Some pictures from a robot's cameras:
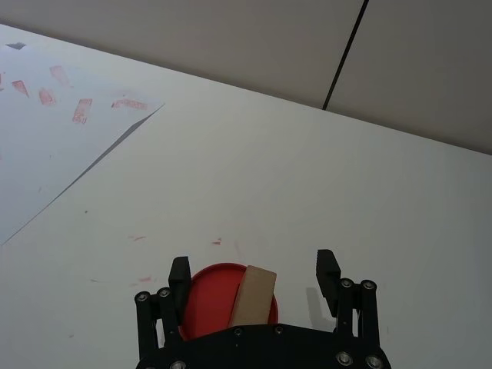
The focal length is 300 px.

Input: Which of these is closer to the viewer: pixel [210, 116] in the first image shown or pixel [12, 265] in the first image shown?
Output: That's pixel [12, 265] in the first image shown.
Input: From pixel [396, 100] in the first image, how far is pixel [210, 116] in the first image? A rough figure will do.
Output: About 24 centimeters, straight-line.
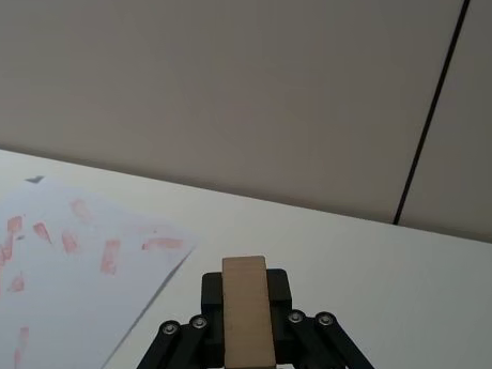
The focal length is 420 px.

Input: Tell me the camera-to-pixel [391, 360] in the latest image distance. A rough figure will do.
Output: Roughly 32 centimeters from the viewpoint.
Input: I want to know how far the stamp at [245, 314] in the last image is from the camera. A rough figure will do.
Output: The camera is 15 centimeters from the stamp at [245, 314] in the last image.
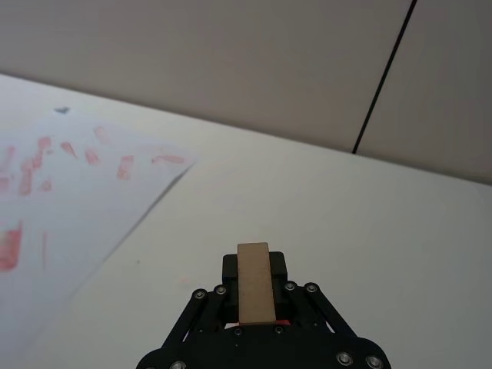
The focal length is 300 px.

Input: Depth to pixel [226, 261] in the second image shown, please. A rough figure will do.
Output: Close to 16 centimeters.
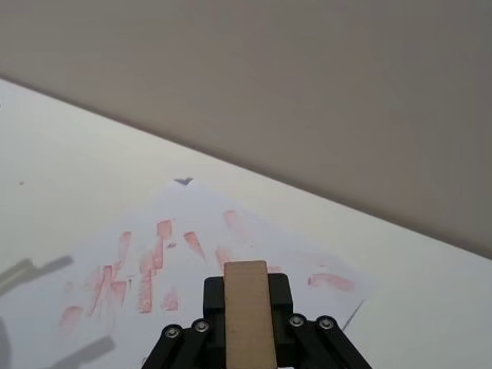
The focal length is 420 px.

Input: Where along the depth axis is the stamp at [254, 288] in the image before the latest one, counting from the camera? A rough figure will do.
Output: The stamp at [254, 288] in the image before the latest one sits about 14 centimeters away.
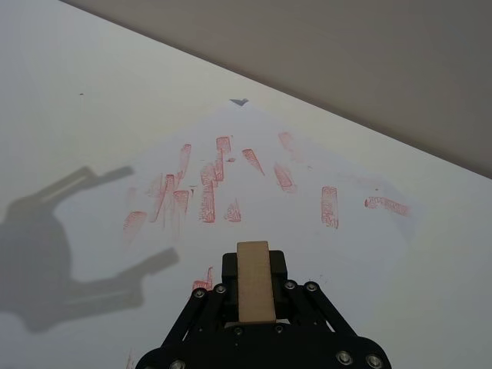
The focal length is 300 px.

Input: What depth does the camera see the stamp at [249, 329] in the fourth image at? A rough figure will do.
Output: Looks like 14 centimeters.
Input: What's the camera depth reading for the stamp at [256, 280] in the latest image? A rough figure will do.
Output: 15 centimeters.
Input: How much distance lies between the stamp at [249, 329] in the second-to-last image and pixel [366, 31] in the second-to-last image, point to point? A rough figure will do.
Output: I'd say 28 centimeters.
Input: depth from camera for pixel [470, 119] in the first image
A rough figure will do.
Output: 38 centimeters from the camera.
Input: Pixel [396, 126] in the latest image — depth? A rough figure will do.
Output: It's about 32 centimeters away.
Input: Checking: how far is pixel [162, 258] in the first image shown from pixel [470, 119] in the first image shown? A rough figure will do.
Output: ~40 centimeters
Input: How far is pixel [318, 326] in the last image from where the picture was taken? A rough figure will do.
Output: Its depth is about 12 centimeters.
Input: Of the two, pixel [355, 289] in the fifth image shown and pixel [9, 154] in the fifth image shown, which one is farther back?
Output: It's pixel [9, 154] in the fifth image shown.
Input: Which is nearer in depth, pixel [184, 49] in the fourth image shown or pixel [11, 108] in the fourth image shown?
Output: Pixel [184, 49] in the fourth image shown.
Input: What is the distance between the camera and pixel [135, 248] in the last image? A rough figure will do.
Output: Roughly 20 centimeters.
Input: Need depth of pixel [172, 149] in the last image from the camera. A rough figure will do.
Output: It's about 27 centimeters away.
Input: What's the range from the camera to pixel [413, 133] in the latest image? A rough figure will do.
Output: The camera is 31 centimeters from pixel [413, 133] in the latest image.
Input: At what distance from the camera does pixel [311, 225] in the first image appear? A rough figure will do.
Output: I'd say 27 centimeters.
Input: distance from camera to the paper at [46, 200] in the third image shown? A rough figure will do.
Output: Estimated at 29 centimeters.
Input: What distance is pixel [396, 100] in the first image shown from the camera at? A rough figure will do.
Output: Estimated at 38 centimeters.
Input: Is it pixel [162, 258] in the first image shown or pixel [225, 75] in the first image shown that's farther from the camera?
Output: My answer is pixel [225, 75] in the first image shown.
